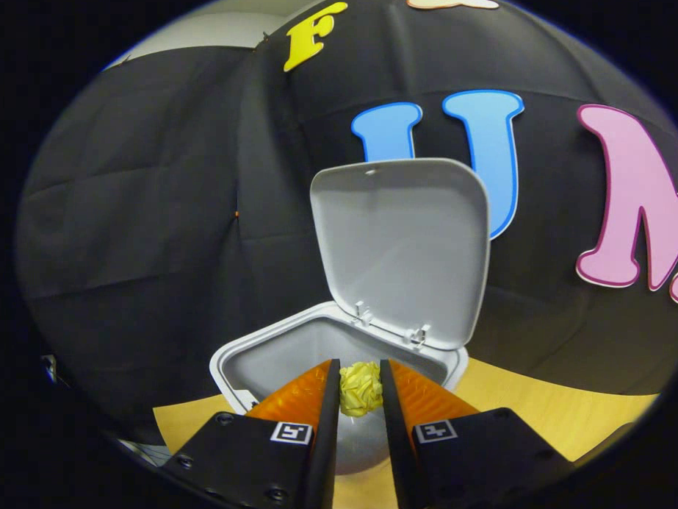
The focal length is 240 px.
**Identify the one closer to the camera: the surface at <412, 237> or the surface at <269, 404>.**
the surface at <269, 404>

**Are the camera and the surface at <395, 201> separated by more than 5.8 inches? (yes/no)**
yes

**Depth estimate for the surface at <463, 385>, please. Use inches. A rough figure will do.**
about 14 inches

**depth from camera for the surface at <203, 347>
Use inches. A rough figure will do.**
about 27 inches

**Is the surface at <516, 359> less than 6 inches out from the lens? (yes/no)**
no

**Find the distance between the surface at <456, 418> and the camera. Use inches. A rough figure will do.**
about 2 inches

